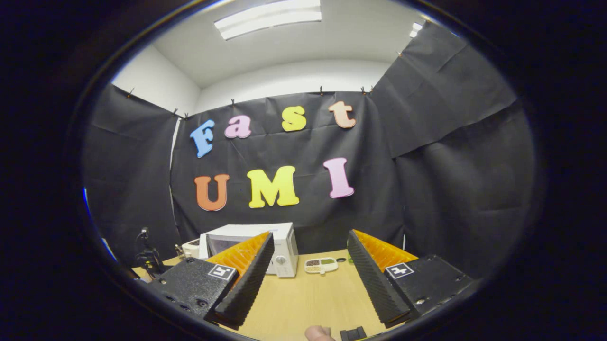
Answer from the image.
Operator: Which is more close to camera, the microwave oven seen at <280, 244> or the spot at <361, 141>?
Robot: The microwave oven seen at <280, 244>.
Operator: How much distance separates the camera from the food seen at <321, 265>?
Robot: 0.629 metres.
Operator: Please tell me the depth of the spot at <334, 216> as seen from the camera.
Robot: 0.940 metres.
Operator: Estimate how far from the lens the spot at <204, 228> is.
Robot: 0.867 metres.
